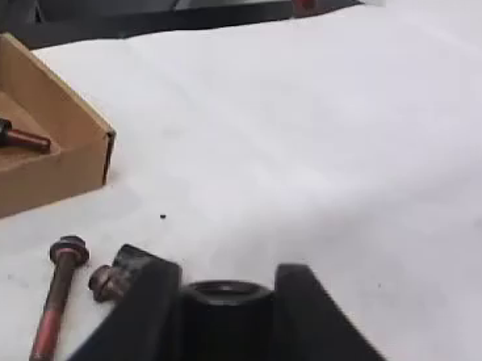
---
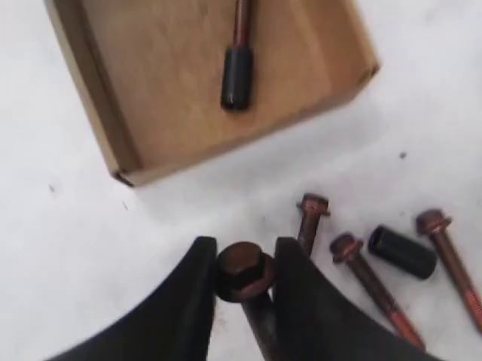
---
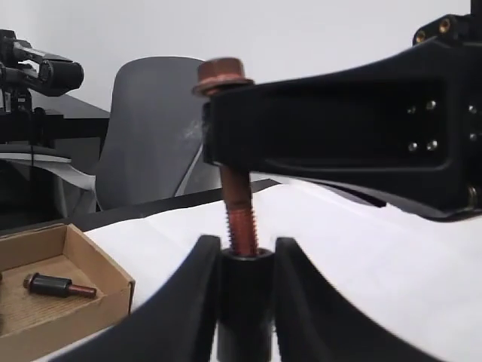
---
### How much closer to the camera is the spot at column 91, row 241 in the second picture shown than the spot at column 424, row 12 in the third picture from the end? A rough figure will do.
22 in

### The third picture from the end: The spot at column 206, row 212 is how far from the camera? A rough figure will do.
16 in

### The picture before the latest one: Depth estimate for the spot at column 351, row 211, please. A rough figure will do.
9 in

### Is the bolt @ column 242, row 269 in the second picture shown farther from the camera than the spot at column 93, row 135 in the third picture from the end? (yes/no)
no

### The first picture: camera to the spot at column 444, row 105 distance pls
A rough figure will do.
24 in

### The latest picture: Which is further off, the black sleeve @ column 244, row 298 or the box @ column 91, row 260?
the box

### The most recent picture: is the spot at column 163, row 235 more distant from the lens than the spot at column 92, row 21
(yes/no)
no

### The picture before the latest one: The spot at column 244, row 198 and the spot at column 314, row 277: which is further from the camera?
the spot at column 244, row 198

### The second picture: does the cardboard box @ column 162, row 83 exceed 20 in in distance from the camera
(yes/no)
no

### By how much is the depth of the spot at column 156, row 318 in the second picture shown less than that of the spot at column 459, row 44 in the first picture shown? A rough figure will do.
27 in

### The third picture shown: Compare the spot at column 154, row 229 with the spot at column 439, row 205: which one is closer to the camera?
the spot at column 439, row 205

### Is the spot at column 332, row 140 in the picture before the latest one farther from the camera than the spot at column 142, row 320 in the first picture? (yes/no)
yes

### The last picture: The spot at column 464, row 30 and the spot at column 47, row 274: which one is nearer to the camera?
the spot at column 464, row 30

